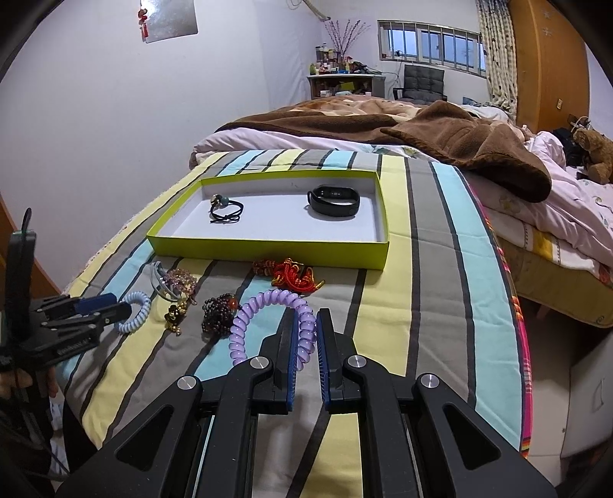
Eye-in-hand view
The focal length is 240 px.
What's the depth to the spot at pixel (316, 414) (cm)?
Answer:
12.8 centimetres.
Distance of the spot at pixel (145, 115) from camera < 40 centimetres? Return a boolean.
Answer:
False
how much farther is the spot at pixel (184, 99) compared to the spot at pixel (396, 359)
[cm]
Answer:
91.9 centimetres.
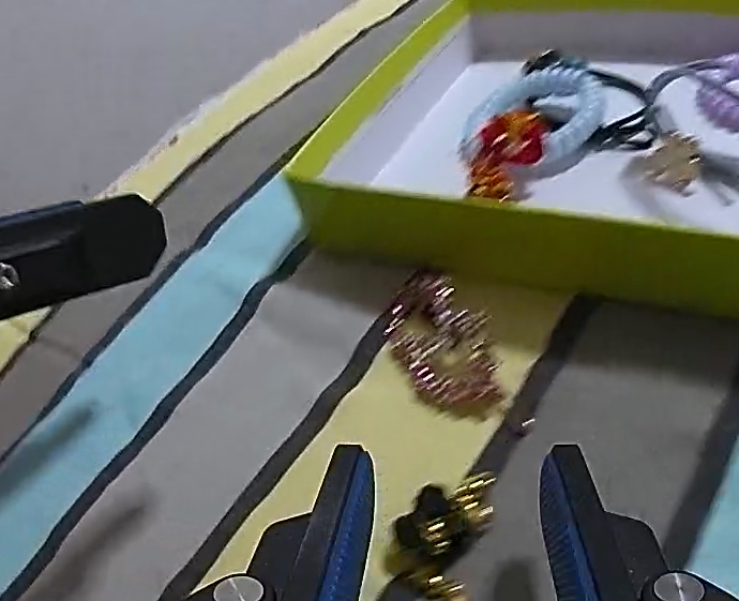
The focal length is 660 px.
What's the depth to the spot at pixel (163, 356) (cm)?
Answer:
22.1 centimetres.
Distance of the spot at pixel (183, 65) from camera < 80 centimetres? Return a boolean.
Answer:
False
